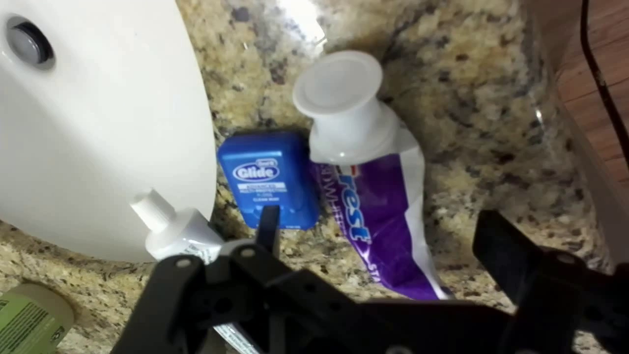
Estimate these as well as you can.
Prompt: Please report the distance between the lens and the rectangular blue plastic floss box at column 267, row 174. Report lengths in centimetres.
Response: About 17 cm

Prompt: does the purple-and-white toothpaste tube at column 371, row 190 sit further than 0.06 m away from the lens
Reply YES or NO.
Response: YES

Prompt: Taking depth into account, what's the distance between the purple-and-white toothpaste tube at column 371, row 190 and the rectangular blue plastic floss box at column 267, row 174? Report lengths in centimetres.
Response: About 5 cm

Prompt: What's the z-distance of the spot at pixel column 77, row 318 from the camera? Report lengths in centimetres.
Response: About 36 cm

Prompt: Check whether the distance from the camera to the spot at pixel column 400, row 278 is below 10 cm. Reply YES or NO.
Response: NO

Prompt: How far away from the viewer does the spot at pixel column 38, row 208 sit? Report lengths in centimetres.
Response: About 29 cm

